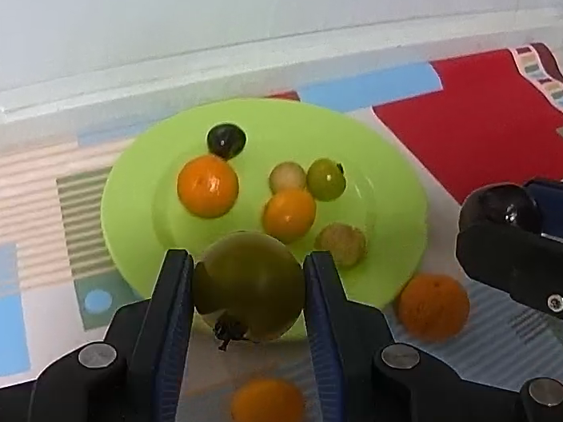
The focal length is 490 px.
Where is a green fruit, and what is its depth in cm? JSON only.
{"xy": [246, 284], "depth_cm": 11.0}
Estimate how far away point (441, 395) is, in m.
0.07
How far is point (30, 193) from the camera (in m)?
0.34
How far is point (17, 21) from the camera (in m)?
0.32
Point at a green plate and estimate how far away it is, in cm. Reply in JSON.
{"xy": [384, 201], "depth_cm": 33.3}
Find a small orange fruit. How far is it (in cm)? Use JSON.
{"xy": [206, 179], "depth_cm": 31.2}
